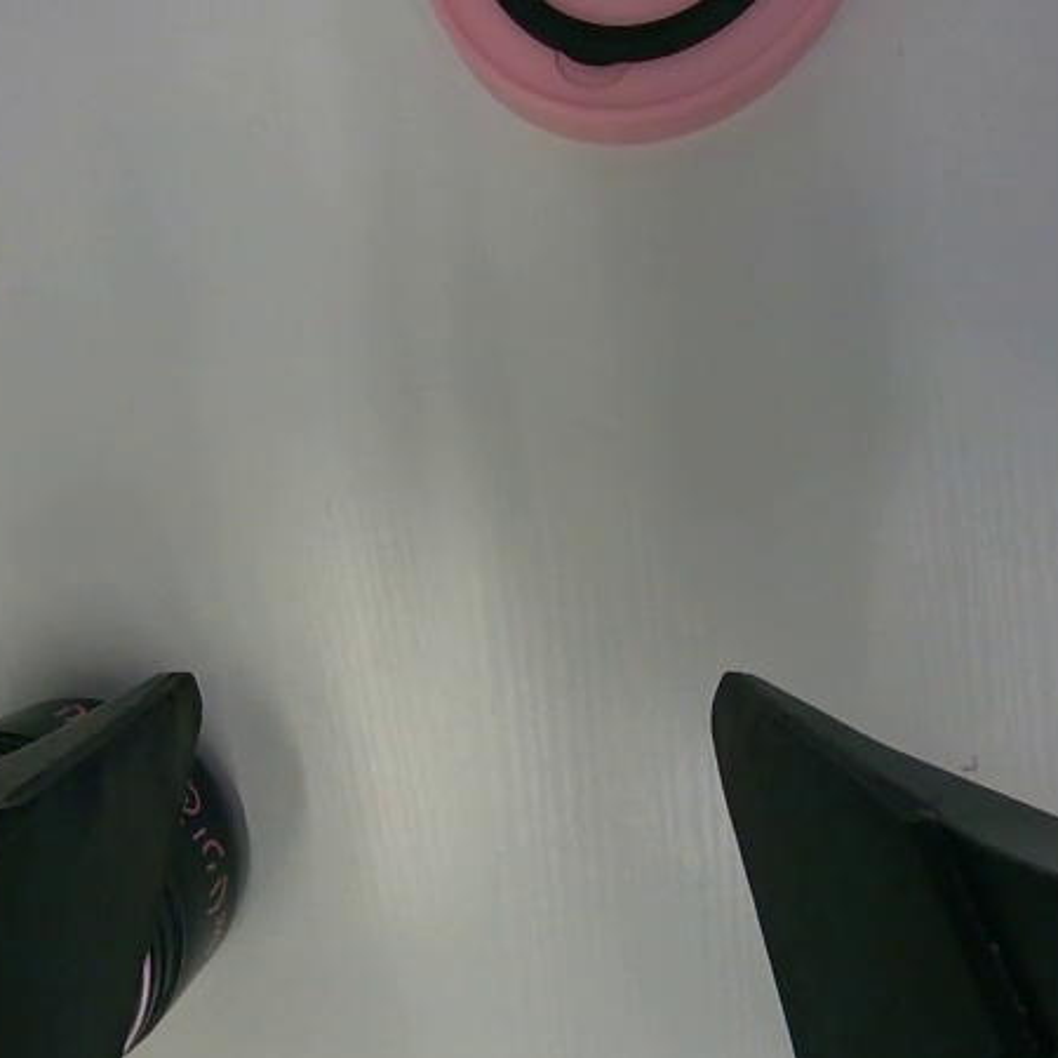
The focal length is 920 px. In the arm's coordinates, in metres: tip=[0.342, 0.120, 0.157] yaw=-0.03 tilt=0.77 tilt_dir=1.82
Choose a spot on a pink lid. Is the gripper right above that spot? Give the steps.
Pink lid: at (624, 104)
Where the gripper would land: (579, 575)
Offset right in the picture ≈ 0.014 m
Offset up in the picture ≈ 0.131 m
Picture right, in the arm's axes = (cos(yaw), sin(yaw)) = (cos(-0.03), sin(-0.03)) = (1.000, -0.030)
Picture up, in the arm's axes = (-sin(yaw), cos(yaw)) = (0.030, 1.000)
Move = offset right × picture right + offset up × picture up = 0.014 × (1.000, -0.030) + 0.131 × (0.030, 1.000) = (0.018, 0.131) m
Target = tip + move = (0.342, 0.120) + (0.018, 0.131) = (0.360, 0.251) m
Distance to move = √(0.018² + 0.131²) = 0.132 m
Lined up (within 0.02 m)? 0.132 ≥ 0.02, so no
